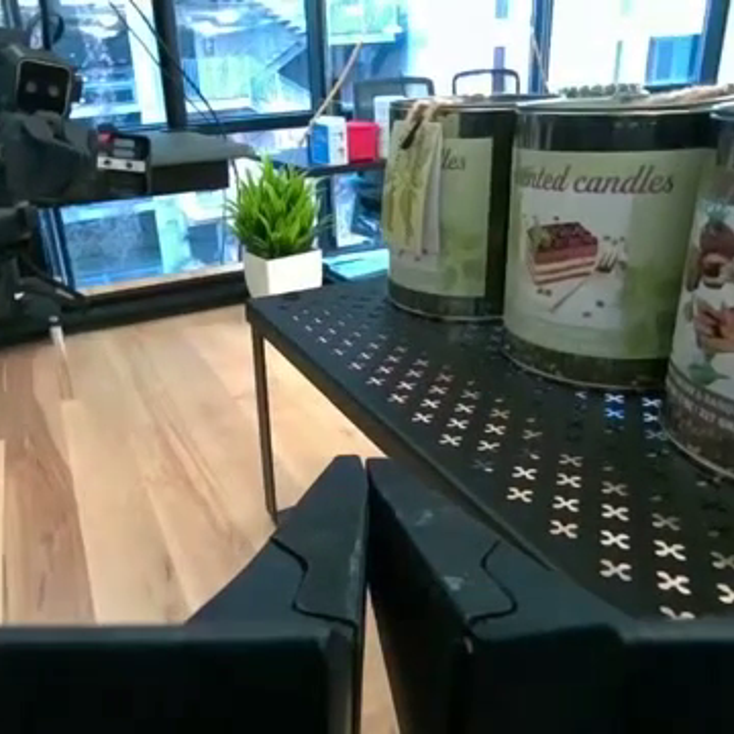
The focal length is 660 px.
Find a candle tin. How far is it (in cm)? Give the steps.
Location: (604, 233)
Edges: (596, 385), (617, 102)
Size in pixels = √((617 − 596)² + (385 − 102)²) = 284 px
True size ≈ 8.7 cm
Distance = focal length × true size ÷ size in pixels = 660 × 8.7 ÷ 284 = 20.2 cm
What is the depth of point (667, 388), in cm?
19.4
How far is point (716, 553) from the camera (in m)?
0.146
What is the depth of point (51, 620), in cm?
32.3
